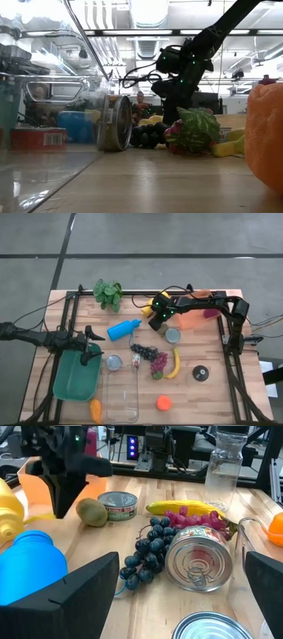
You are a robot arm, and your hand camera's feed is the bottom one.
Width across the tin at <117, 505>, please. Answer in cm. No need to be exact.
around 6 cm
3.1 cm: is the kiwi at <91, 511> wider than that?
yes
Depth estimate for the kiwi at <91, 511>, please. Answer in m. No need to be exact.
around 0.39 m
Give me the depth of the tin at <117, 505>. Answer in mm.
around 426 mm
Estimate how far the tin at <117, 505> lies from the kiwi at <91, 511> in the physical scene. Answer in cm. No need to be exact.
around 6 cm
